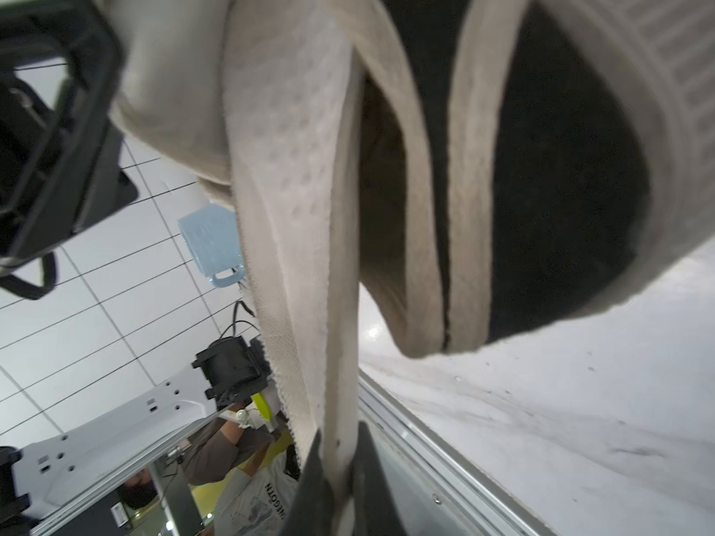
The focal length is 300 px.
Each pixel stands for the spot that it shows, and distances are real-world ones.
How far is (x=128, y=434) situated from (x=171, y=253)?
358mm

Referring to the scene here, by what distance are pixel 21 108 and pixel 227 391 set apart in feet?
1.187

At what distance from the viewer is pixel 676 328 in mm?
102

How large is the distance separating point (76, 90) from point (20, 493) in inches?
14.57

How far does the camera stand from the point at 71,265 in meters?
0.489

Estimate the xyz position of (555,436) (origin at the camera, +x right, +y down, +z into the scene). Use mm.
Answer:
(102, 82, 161)

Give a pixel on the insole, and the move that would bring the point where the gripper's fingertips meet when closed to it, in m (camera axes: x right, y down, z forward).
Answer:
(288,186), offset (-0.013, -0.069, -0.024)

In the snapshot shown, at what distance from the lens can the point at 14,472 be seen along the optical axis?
25.8cm

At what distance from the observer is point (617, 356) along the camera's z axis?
0.393 ft

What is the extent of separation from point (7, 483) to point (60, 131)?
35.3cm

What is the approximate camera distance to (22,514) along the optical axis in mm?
253

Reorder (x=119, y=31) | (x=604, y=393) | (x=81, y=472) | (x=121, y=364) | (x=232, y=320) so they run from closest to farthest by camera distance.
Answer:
(x=119, y=31)
(x=604, y=393)
(x=81, y=472)
(x=121, y=364)
(x=232, y=320)

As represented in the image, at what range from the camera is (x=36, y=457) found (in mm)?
274

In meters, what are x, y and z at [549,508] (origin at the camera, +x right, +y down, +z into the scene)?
(0.116, 0.137, 0.189)

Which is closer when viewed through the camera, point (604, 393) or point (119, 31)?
point (119, 31)

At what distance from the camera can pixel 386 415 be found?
340 mm

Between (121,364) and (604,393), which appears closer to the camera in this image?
(604,393)

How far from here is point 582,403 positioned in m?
0.141
